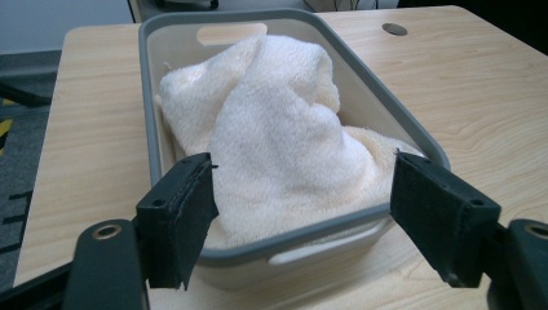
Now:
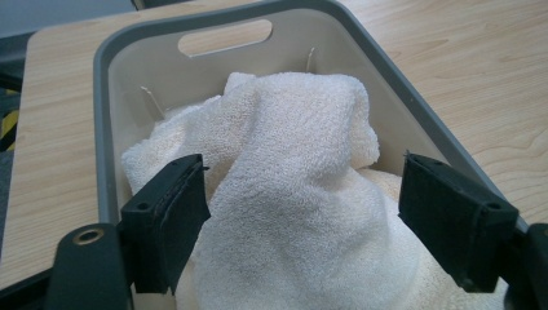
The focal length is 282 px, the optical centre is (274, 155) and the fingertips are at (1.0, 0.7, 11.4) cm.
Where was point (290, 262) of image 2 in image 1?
[274, 145]
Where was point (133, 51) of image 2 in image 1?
[164, 32]
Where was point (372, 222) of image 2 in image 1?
[330, 125]
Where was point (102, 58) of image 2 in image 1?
[144, 30]
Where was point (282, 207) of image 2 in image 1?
[271, 101]
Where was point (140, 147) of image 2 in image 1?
[176, 72]
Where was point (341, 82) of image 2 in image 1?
[313, 45]
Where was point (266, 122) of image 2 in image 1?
[265, 52]
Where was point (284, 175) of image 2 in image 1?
[274, 79]
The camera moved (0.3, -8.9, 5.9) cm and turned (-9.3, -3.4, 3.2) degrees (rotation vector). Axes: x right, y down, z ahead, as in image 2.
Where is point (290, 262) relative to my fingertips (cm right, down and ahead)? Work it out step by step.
Match in image 1: (274, 145)
Lens distortion: small
Without the rotation = (274, 145) rotated by (9.3, 3.4, -3.2) degrees = (289, 98)
Shift in y = 98 − 262 = -164 px
Pixels from centre = 98 − 155 = -57 px
Depth = (focal length × move down − pixels from centre × move ahead) / shift = (282 × (-8.9) − (-57) × 5.9) / (-164) = (-2509.8 − (-336.3)) / (-164) = -2173.5 / (-164) = 13.3 cm
Right of the camera = (x − centre x) × depth / focal length = (290 − 274) × 13.3 / 282 = 0.8 cm
Down from the camera = (y − centre y) × depth / focal length = (262 − 155) × 13.3 / 282 = 5.0 cm
From the fingertips = (right, down, depth) − fingertips = (0.8, 5.0, 13.3) − (1.0, 0.7, 11.4) = (-0.2, 4.3, 1.9) cm
Is that point where the fingertips would close? no
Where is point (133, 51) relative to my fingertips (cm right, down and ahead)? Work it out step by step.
Match in image 1: (164, 32)
Lens distortion: small
Without the rotation = (164, 32) rotated by (9.3, 3.4, -3.2) degrees = (166, -17)
Shift in y = -17 − 51 = -68 px
Pixels from centre = -17 − 155 = -172 px
Depth = (focal length × move down − pixels from centre × move ahead) / shift = (282 × (-8.9) − (-172) × 5.9) / (-68) = (-2509.8 − (-1014.8)) / (-68) = -1495 / (-68) = 22.0 cm
Right of the camera ≈ -11.0 cm
Down from the camera ≈ -8.3 cm
From the fingertips = (right, down, depth) − fingertips = (-11.0, -8.3, 22.0) − (1.0, 0.7, 11.4) = (-12.0, -9.0, 10.6) cm
Is that point where the fingertips would close? no
